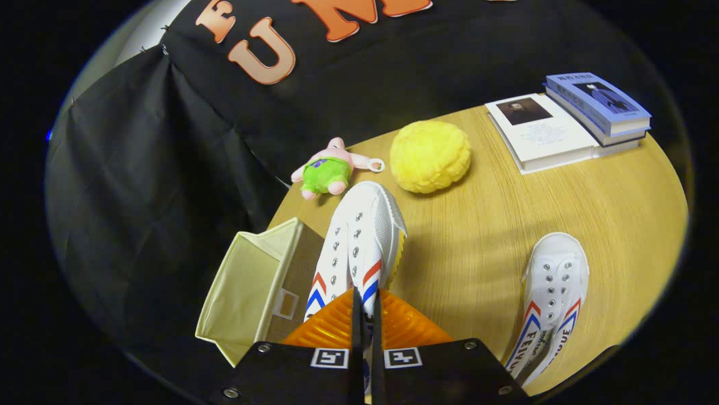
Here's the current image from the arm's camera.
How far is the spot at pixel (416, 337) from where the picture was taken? 0.081 m
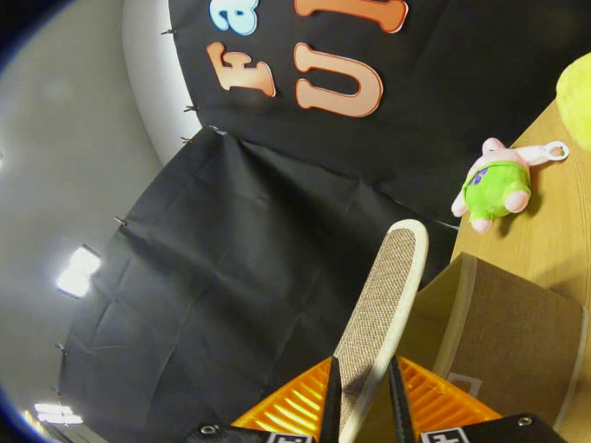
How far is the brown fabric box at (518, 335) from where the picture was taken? 0.141 m
